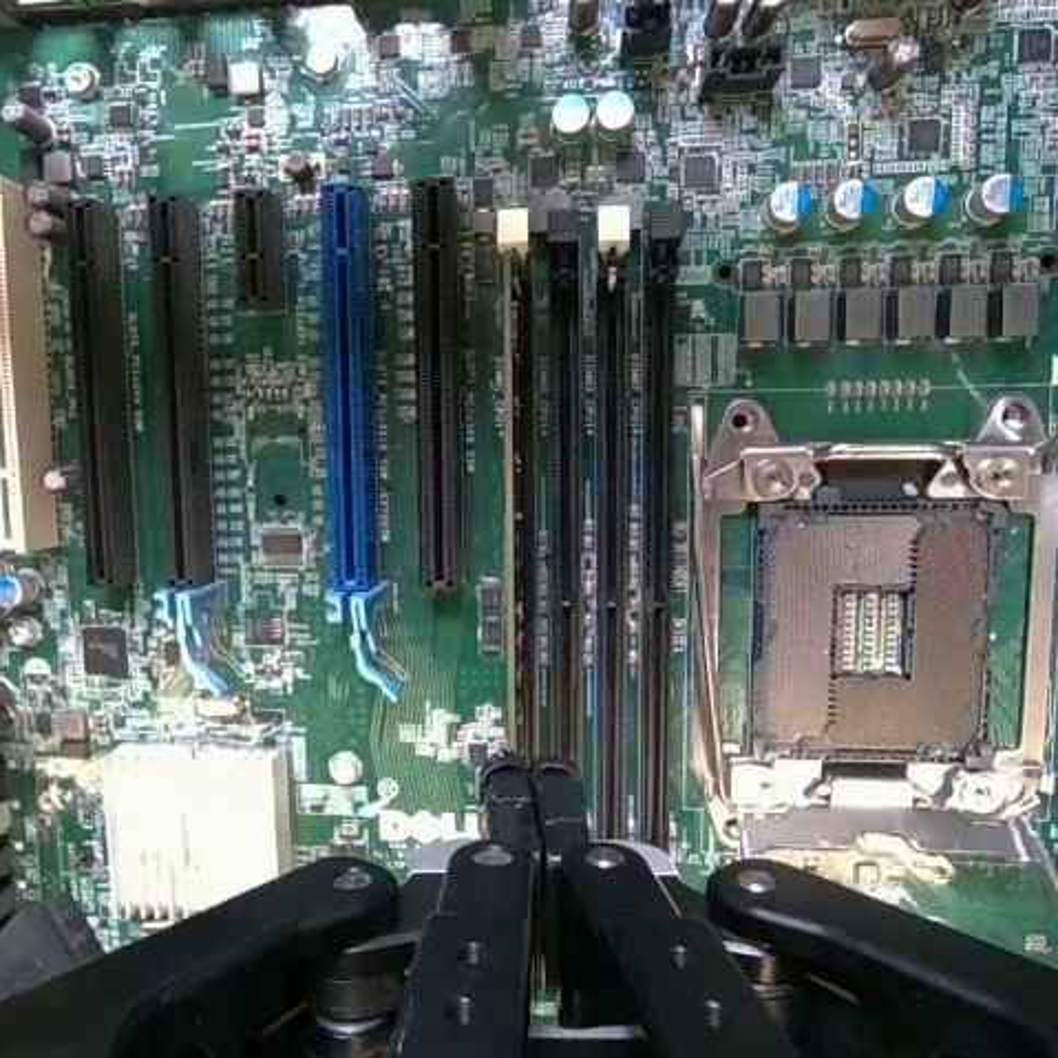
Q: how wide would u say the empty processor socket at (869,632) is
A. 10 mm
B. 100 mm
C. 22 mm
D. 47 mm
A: D. 47 mm
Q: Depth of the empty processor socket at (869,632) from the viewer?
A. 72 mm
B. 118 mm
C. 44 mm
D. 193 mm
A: D. 193 mm
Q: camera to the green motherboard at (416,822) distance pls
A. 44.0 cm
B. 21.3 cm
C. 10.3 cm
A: B. 21.3 cm
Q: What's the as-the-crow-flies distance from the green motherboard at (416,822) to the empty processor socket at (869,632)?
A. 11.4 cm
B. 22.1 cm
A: A. 11.4 cm
